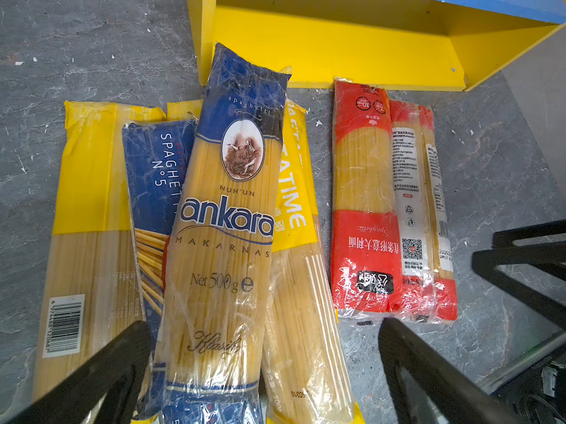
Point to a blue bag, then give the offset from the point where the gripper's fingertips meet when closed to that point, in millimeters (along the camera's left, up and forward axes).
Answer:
(154, 172), offset (99, 77, 91)

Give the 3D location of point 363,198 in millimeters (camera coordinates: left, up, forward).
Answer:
(-95, 17, 295)

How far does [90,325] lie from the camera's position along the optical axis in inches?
6.85

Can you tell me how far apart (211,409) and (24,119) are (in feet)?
0.98

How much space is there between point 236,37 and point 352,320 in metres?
0.37

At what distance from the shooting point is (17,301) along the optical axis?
0.603 ft

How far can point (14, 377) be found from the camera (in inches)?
6.88

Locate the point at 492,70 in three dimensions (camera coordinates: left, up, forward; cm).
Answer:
(-36.6, 23.2, 43.4)

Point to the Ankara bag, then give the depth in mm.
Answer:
[224, 227], 177 mm

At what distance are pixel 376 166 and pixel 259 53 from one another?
8.35 inches

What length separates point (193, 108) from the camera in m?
0.25

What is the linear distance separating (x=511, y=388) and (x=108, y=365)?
1.518 ft

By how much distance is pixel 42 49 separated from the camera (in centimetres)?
22.9

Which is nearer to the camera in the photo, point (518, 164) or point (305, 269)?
point (305, 269)

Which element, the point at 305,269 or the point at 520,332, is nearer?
the point at 305,269

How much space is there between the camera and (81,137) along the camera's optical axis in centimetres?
20.5

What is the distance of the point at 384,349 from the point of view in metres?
0.10

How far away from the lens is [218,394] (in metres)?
0.15

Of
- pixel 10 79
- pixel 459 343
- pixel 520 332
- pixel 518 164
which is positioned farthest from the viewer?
pixel 518 164
